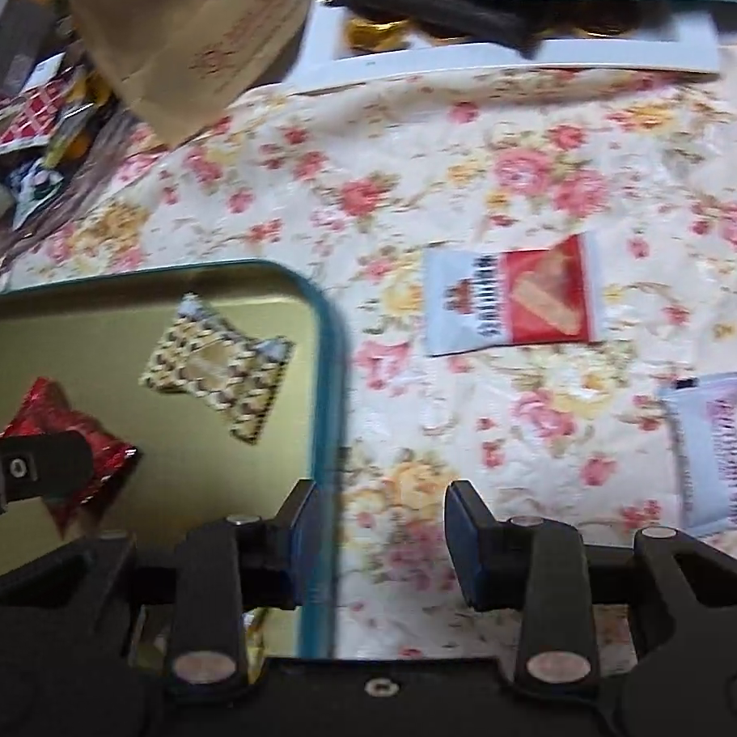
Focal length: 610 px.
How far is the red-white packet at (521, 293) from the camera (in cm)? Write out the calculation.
Physical span ≈ 7.8 cm
Opposite edges: (423, 302), (600, 287)
Span in the image = √((600 − 423)² + (302 − 287)²) = 178 px
Depth = focal length × physical span ÷ span in the image = 610 × 7.8 ÷ 178 = 26.7 cm
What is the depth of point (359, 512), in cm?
25.6
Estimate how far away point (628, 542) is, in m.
0.221
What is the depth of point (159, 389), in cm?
29.7
